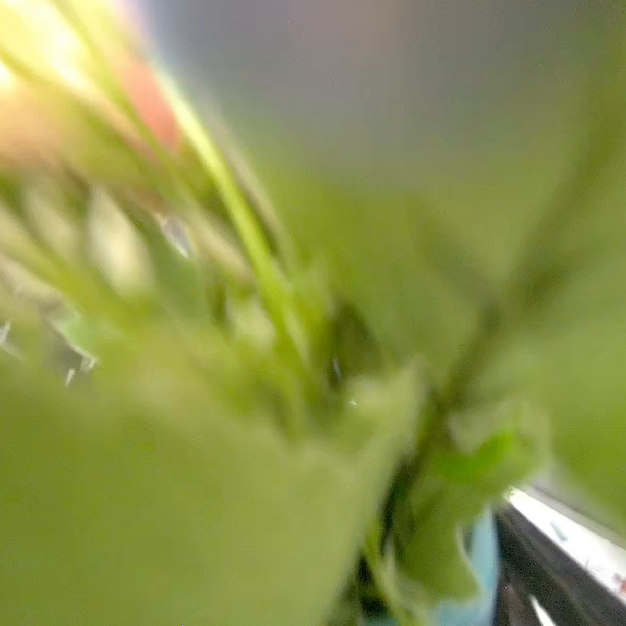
> For alignment with the blue vase, is a rightward move of the end effector required? Reply YES or NO.
YES.
> please estimate depth for the blue vase
0.076 m.
